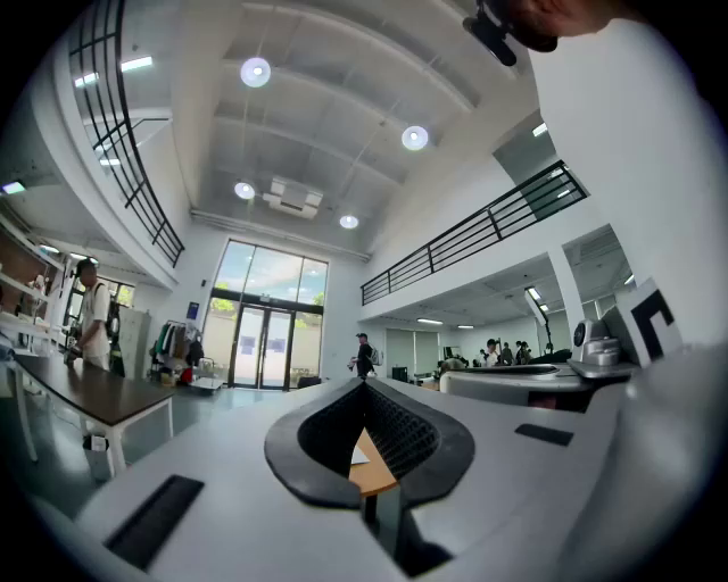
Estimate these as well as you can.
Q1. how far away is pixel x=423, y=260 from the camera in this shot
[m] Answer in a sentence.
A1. Its depth is about 3.56m.

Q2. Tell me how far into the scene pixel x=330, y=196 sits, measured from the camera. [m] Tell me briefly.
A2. 4.31m.

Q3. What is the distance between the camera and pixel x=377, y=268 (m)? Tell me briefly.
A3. 5.06m, roughly.

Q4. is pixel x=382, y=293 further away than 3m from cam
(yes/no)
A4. yes

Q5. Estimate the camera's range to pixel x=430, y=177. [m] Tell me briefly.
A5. Looks like 3.37m.

